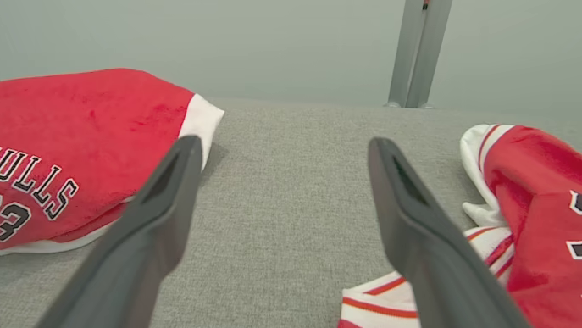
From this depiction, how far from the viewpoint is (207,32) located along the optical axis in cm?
72.4

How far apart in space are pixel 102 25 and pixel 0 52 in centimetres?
22.3

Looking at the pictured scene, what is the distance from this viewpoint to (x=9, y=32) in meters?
0.725

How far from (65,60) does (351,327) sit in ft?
2.506

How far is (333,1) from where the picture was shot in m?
0.692

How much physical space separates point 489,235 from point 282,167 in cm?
16.2

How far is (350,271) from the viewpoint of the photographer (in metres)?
0.266

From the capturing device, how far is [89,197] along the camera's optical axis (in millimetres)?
253

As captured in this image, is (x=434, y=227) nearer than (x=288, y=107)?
Yes

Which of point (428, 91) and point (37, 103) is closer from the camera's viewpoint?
point (37, 103)

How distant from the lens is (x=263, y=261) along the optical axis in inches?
10.55

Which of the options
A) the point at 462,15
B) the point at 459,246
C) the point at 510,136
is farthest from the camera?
the point at 462,15

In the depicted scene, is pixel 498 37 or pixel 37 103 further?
pixel 498 37

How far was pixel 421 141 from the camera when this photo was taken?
1.325 ft

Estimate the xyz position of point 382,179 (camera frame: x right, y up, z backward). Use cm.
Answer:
(2.1, -0.3, -9.6)

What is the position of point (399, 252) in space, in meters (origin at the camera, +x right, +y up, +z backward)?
(0.022, -0.018, -0.087)

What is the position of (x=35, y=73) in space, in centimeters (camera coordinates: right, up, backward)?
(-50.1, 17.7, -76.9)

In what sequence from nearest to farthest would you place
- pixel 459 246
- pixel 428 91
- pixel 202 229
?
1. pixel 459 246
2. pixel 202 229
3. pixel 428 91

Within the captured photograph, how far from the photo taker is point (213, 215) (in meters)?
0.299

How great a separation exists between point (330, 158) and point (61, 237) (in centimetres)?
21.7

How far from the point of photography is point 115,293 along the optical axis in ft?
0.217

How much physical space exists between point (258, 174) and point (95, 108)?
141mm

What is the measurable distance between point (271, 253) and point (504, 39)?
2.161 feet
